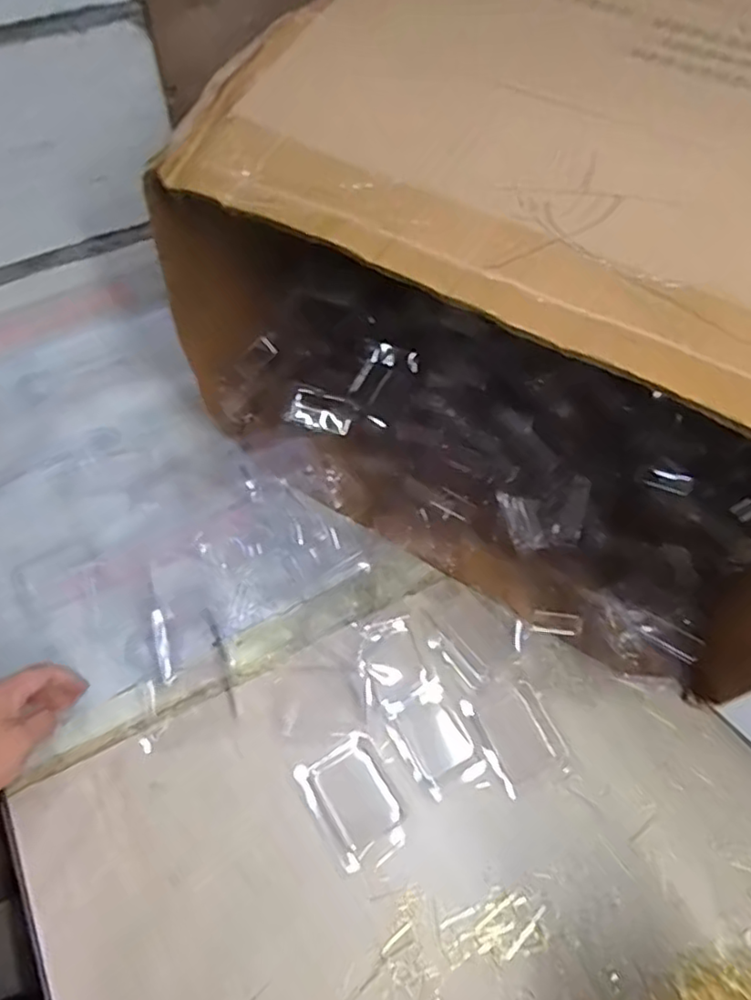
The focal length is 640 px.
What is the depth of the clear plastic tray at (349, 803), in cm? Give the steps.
Opposite edges: (301, 763), (362, 869)
Actual size ≈ 10.2 cm
Size in pixels = √((362 - 301)² + (869 - 763)²) = 122 px
Distance = focal length · actual size / size in pixels = 640 · 10.2 / 122 = 53.5 cm
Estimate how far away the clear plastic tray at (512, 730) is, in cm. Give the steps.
Opposite edges: (490, 683), (538, 778)
Actual size ≈ 9.4 cm
Size in pixels = √((538 - 490)² + (778 - 683)²) = 106 px
Distance = focal length · actual size / size in pixels = 640 · 9.4 / 106 = 56.8 cm
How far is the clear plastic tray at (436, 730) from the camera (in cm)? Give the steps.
Opposite edges: (383, 701), (438, 796)
Actual size ≈ 9.6 cm
Size in pixels = √((438 - 383)² + (796 - 701)²) = 110 px
Distance = focal length · actual size / size in pixels = 640 · 9.6 / 110 = 55.9 cm
